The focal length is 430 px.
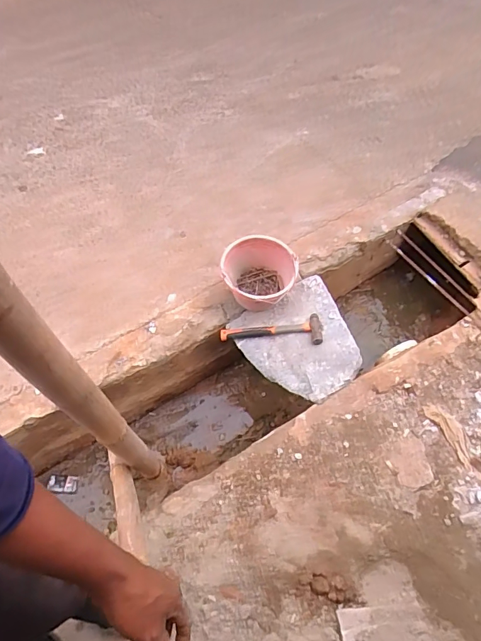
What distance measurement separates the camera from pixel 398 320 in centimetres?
189.7

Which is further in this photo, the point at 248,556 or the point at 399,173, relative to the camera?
the point at 399,173

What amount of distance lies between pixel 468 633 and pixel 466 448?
1.548ft

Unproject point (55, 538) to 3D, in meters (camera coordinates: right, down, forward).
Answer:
(-0.153, 0.180, 0.361)

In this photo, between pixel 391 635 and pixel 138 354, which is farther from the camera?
pixel 138 354

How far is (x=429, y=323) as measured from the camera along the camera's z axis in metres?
1.846

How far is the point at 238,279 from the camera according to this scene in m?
1.530

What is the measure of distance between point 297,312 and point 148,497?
85.3 cm

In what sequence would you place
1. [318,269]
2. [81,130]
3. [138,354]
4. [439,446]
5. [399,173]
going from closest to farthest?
[439,446], [138,354], [318,269], [399,173], [81,130]

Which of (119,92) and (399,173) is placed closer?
(399,173)

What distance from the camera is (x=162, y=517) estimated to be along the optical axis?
117.5cm

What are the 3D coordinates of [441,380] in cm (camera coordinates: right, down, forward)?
(65.4, 19.3, 141.4)

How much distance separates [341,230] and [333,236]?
50 millimetres

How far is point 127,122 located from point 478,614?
7.496 ft

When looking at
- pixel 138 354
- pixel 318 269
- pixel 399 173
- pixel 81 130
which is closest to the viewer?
pixel 138 354

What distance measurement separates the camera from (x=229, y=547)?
1.127 meters

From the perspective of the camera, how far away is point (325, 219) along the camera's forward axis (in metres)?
1.748

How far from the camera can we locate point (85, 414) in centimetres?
76.8

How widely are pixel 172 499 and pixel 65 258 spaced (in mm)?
1029

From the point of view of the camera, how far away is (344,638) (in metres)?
1.023

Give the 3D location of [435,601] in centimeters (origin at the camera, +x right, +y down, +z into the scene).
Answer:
(47.8, 68.6, 106.5)

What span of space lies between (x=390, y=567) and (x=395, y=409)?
1.444 ft

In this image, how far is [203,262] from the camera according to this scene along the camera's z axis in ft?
5.313
